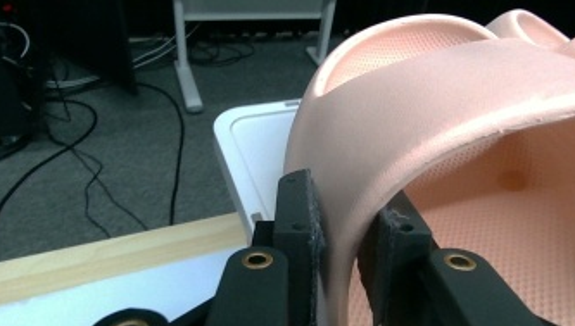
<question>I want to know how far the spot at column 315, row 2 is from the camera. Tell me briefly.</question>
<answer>Somewhere near 1.9m.</answer>
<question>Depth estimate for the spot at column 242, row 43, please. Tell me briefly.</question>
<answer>The spot at column 242, row 43 sits about 2.2m away.</answer>
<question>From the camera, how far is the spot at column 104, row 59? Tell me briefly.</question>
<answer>About 1.5m from the camera.</answer>
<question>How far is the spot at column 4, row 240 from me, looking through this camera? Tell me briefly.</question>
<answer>The camera is 1.1m from the spot at column 4, row 240.</answer>
